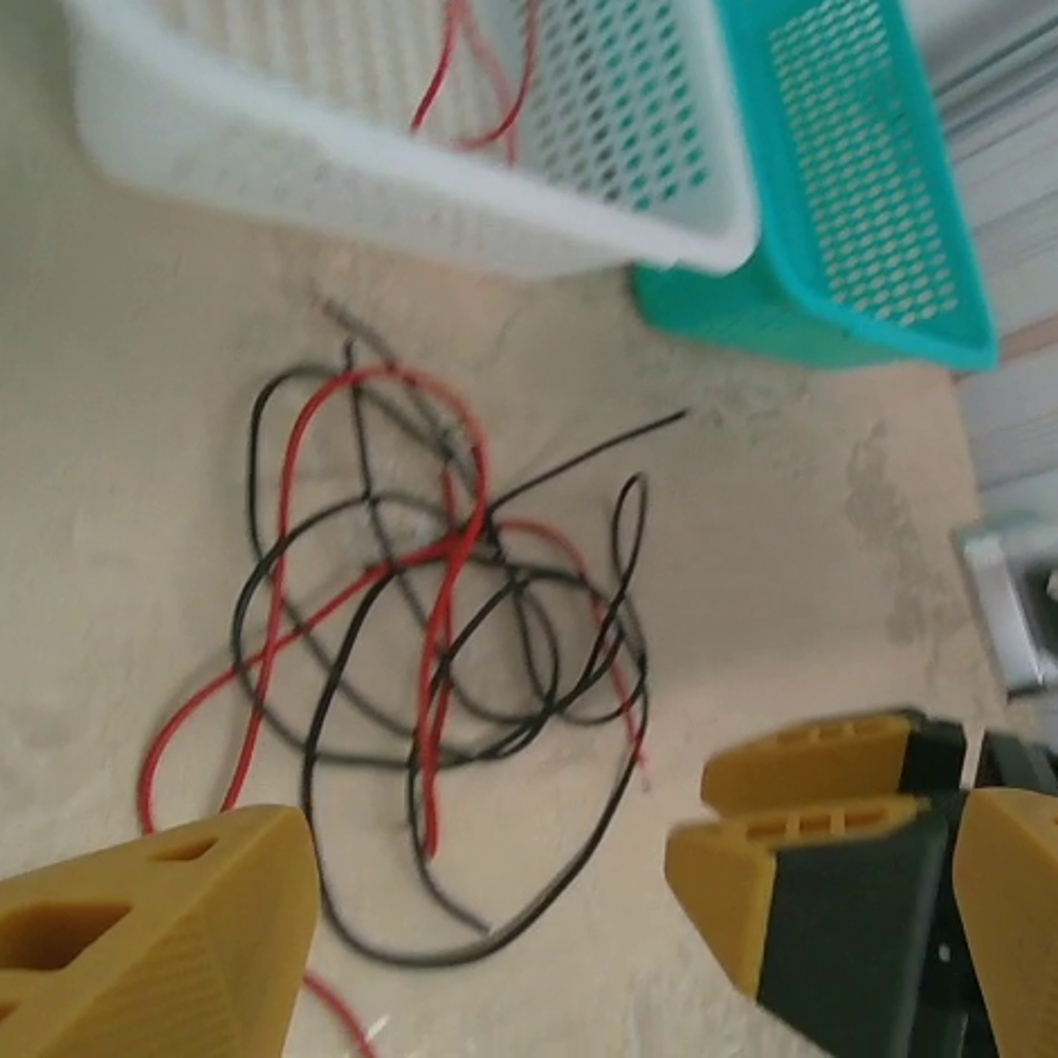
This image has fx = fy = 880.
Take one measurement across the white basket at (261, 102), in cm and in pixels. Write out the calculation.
Actual size: about 24.9 cm
Edges: (79, 129), (742, 129)
Size in pixels = 742 - 79 = 663 px
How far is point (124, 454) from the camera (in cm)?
26.8
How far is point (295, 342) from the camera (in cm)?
32.0
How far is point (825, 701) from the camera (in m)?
0.51
